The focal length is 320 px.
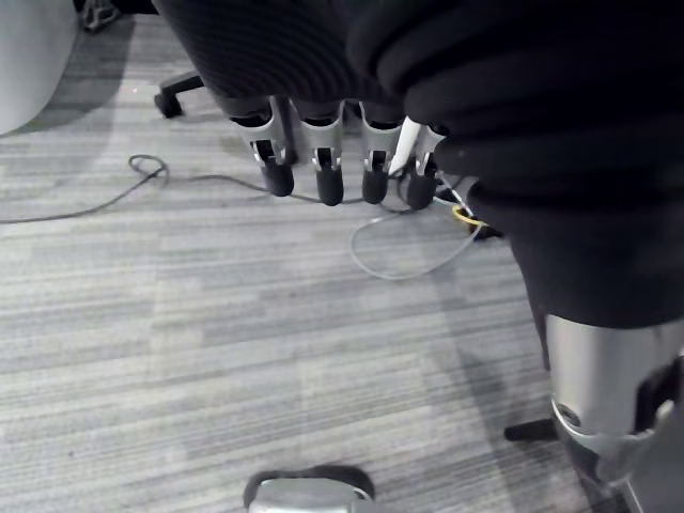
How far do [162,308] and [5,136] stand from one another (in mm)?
591

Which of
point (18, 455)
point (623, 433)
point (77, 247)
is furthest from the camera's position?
point (77, 247)

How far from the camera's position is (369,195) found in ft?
0.594

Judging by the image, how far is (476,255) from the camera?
31.81 inches

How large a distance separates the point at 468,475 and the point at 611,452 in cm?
59.0

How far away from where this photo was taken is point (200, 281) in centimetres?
65.3

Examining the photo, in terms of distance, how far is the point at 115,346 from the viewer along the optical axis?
1.883ft

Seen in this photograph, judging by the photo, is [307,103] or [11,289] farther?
[11,289]

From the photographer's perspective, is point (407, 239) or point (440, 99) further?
point (407, 239)

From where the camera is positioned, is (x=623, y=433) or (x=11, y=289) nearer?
(x=623, y=433)

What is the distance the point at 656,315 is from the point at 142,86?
3.742 feet

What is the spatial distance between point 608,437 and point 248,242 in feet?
2.296

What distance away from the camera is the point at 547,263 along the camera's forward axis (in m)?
0.070

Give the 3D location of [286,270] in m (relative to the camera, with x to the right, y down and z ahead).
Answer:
(-0.139, 0.010, 0.695)

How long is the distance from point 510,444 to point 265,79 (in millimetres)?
717

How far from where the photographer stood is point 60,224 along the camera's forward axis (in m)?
0.661

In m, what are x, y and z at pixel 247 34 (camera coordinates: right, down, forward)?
(-0.022, -0.050, 0.070)

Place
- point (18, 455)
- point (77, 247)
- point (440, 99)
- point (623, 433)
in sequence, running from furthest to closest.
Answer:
point (77, 247) → point (18, 455) → point (623, 433) → point (440, 99)

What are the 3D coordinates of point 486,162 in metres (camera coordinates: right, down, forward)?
(0.027, -0.021, 0.065)

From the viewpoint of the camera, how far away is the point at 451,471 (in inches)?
22.35

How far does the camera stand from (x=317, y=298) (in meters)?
0.677

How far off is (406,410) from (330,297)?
263 mm

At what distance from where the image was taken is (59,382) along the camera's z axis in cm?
53.6
